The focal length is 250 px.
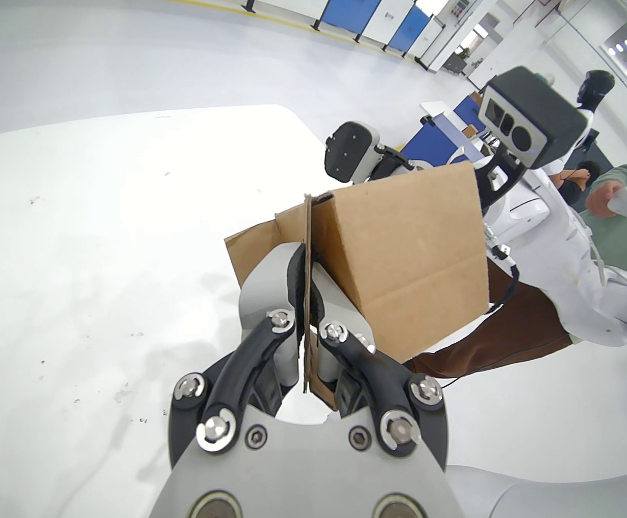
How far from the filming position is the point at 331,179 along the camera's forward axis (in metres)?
0.620

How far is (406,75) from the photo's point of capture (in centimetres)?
482.7

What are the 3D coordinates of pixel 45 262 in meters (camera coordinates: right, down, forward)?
(-0.308, 0.004, 0.252)

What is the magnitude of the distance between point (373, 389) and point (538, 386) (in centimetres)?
291.6

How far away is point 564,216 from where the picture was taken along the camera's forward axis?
10.61 inches

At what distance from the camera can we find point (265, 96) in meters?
1.974

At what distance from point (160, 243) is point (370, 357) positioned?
349mm

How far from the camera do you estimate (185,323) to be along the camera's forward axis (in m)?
0.300

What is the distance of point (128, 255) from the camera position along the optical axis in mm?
305

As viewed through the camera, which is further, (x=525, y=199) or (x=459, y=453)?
(x=459, y=453)

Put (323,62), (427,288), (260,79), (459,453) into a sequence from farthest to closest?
(323,62), (260,79), (459,453), (427,288)

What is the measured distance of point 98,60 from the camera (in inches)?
50.34

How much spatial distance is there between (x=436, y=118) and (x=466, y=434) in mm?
1657

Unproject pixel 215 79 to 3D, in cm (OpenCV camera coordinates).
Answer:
(-72.0, -131.1, 174.5)

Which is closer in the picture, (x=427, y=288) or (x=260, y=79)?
(x=427, y=288)

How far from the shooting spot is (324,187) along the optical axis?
59.1cm

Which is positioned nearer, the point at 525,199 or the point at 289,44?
the point at 525,199

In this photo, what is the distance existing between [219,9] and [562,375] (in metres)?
5.152

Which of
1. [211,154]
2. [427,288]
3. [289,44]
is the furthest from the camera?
[289,44]

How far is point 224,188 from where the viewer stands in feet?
1.440

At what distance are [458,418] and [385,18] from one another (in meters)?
5.911

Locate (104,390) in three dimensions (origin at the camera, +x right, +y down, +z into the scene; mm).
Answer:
(-216, 135, 229)
